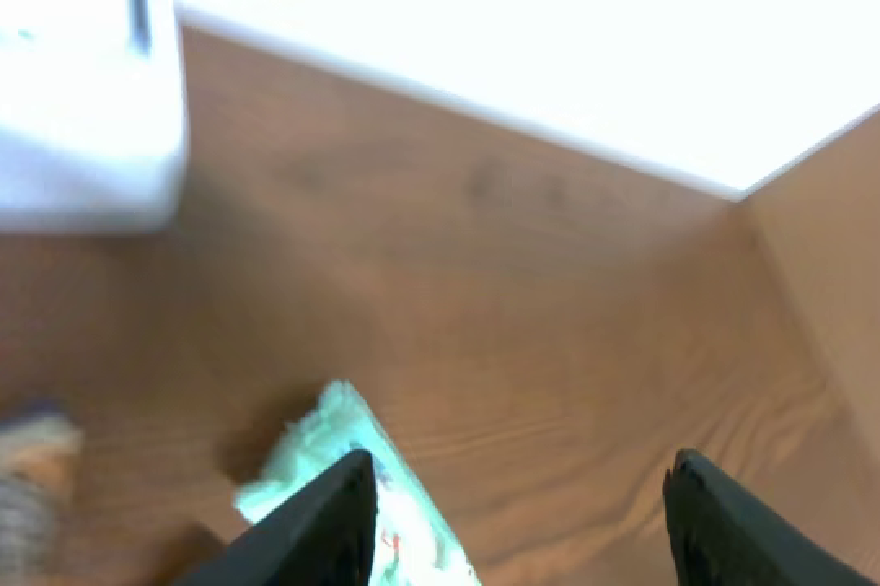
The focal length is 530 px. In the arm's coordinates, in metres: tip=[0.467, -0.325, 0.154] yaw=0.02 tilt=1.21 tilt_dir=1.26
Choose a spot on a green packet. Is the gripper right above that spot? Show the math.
Green packet: pixel (326, 432)
Where the gripper would land: (231, 576)
Error right in the picture ~ 0.012 m
Error up in the picture ~ 0.051 m
Picture right, in the arm's axes = (cos(yaw), sin(yaw)) = (cos(0.02), sin(0.02)) = (1.000, 0.020)
Picture up, in the arm's axes = (-sin(yaw), cos(yaw)) = (-0.020, 1.000)
Move = error right * picture right + error up * picture up = 0.012 * (1.000, 0.020) + 0.051 * (-0.020, 1.000) = (0.011, 0.051) m
New position = tip + move = (0.467, -0.325) + (0.011, 0.051) = (0.478, -0.274) m
Length of the move = sqrt(0.011**2 + 0.051**2) = 0.052 m
Lined up (within 0.02 m)? 0.052 >= 0.02, so no
